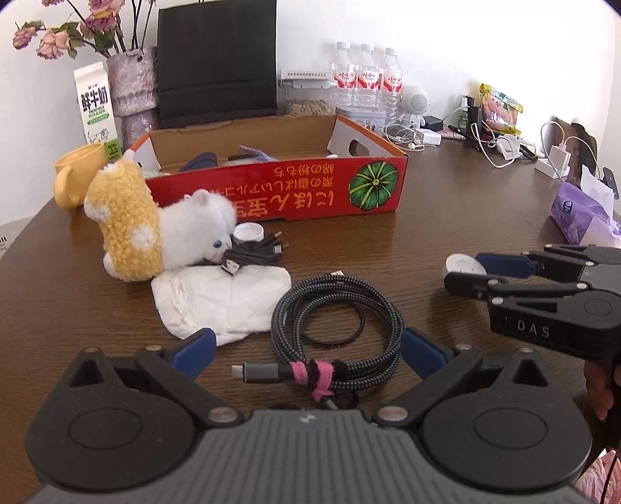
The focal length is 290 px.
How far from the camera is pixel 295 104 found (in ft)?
1.81

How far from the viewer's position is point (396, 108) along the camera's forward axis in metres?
0.66

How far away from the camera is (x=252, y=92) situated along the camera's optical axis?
0.52 m

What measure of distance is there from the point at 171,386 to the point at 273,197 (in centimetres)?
23.2

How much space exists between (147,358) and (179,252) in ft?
0.49

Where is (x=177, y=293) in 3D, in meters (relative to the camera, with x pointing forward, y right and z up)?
(0.200, -0.099, -0.026)

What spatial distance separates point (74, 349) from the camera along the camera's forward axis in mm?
163

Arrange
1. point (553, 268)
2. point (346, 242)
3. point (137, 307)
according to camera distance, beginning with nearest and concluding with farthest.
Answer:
1. point (553, 268)
2. point (137, 307)
3. point (346, 242)

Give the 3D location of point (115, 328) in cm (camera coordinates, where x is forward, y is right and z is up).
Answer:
(18.6, -15.2, -5.4)

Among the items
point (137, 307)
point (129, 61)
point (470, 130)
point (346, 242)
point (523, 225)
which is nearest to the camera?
point (137, 307)

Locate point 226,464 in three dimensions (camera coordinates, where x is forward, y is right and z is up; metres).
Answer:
(0.042, -0.015, -0.038)

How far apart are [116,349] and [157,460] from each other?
17.5 cm

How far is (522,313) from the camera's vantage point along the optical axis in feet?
0.39

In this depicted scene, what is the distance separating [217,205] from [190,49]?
47.0 centimetres

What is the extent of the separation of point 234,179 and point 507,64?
38.49 inches

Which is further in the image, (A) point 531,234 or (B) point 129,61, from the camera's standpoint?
(B) point 129,61

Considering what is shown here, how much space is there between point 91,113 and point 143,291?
1.587 ft

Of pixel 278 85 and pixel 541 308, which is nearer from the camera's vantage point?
pixel 541 308

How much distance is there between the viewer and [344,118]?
1.417ft

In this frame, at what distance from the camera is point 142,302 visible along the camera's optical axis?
209 mm

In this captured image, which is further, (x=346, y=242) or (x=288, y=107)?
(x=288, y=107)

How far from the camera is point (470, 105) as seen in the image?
67.3cm

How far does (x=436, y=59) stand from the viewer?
60.8 cm
